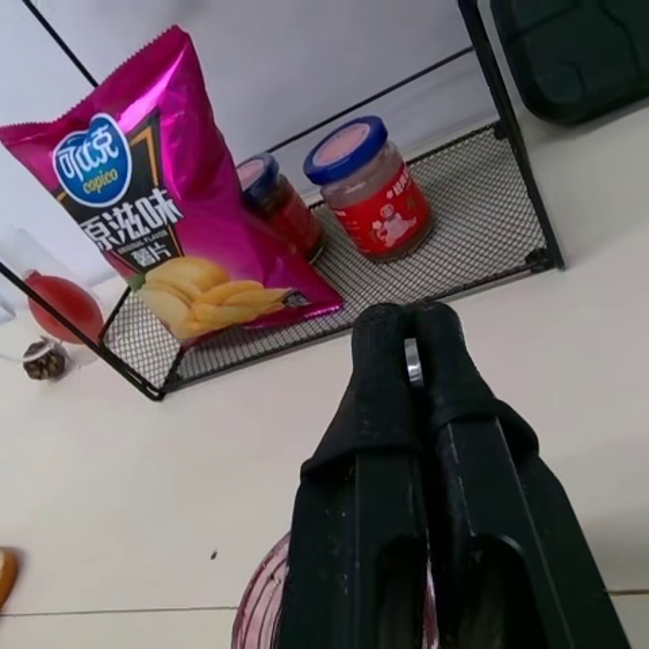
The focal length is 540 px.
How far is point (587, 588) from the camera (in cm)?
5.4
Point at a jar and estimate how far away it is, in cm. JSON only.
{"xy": [357, 168], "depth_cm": 33.2}
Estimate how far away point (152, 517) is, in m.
0.32
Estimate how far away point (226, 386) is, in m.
0.38
